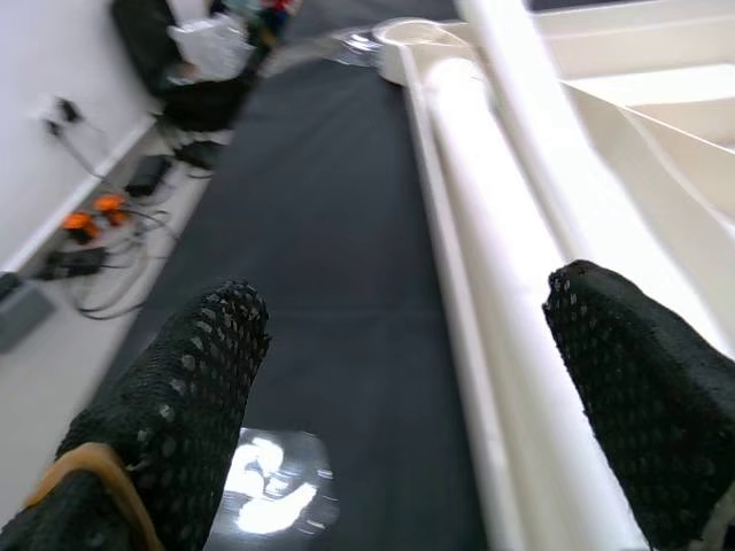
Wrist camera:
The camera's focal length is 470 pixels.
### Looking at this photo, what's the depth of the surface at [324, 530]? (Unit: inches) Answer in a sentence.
The estimated depth of the surface at [324, 530] from the camera is 6.4 in.

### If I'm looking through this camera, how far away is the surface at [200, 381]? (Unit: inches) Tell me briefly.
The surface at [200, 381] sits 2.7 in from the camera.

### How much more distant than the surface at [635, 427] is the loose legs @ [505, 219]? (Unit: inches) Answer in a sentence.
The loose legs @ [505, 219] are more remote from the camera than the surface at [635, 427] by 4.8 in.

